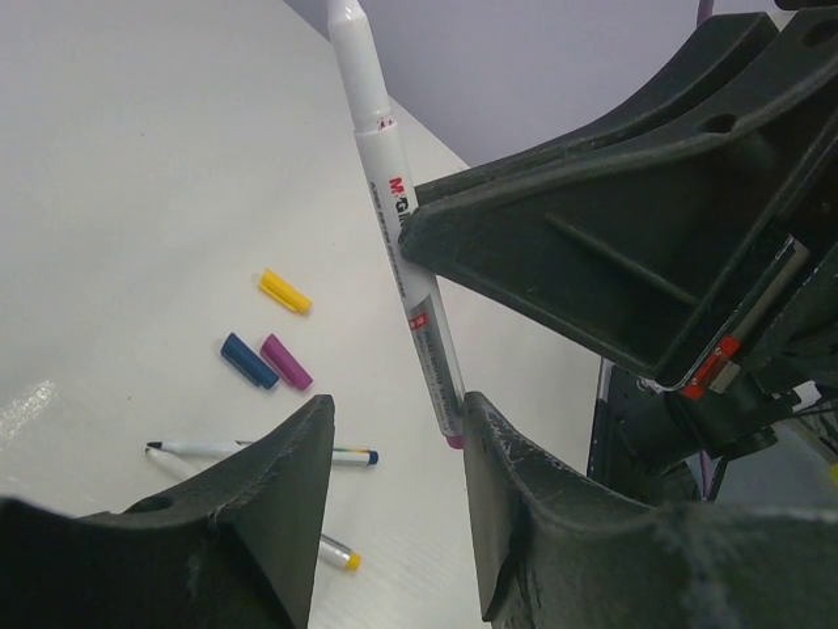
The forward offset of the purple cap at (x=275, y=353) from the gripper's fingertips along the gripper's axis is 4.9 in.
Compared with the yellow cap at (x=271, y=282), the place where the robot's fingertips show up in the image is lower.
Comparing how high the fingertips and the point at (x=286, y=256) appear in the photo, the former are lower.
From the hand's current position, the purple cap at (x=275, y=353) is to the left.
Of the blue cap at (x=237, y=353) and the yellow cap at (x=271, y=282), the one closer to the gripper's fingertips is the blue cap.
